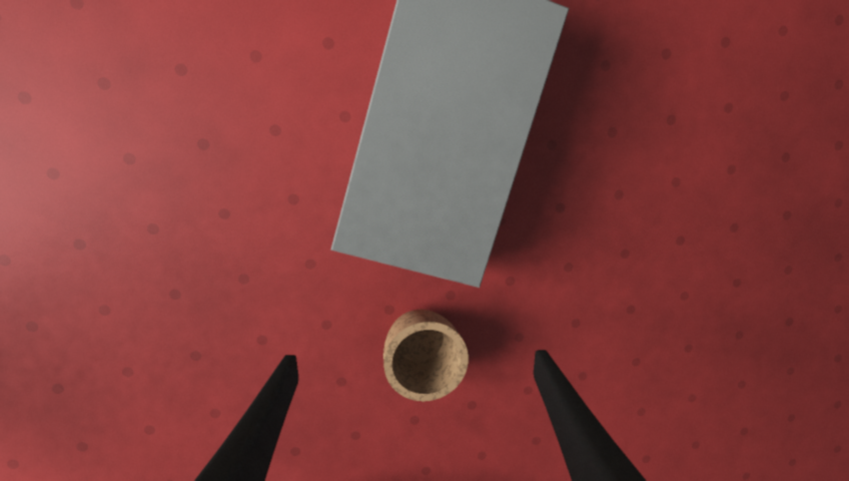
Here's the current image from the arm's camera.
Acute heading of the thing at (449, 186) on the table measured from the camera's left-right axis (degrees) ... 73
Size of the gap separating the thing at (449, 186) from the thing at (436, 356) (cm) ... 3.0
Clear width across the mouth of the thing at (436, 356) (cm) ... 4.2
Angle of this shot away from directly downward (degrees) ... 14
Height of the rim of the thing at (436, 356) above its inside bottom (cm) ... 3.5
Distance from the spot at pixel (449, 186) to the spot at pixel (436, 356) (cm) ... 12.8
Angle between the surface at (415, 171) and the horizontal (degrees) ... 0
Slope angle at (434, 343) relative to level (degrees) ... 0
